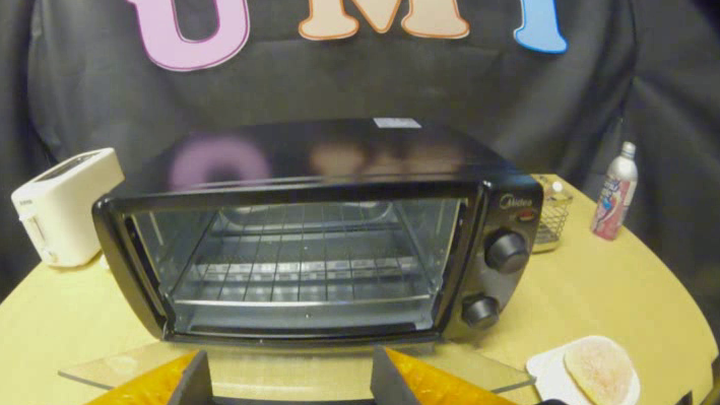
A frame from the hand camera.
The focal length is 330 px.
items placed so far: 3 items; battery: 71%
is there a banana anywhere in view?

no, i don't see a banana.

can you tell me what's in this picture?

a black toaster oven sits on a yellowish table with a white toaster, a pinkish bottle and a small white plate around it, with dark fabric and colorful letters behind and gripper fingers at the bottom.

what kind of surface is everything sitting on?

a yellowish, rounded tabletop

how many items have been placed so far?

3 items have been placed so far.

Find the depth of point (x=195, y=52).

56.0 centimetres.

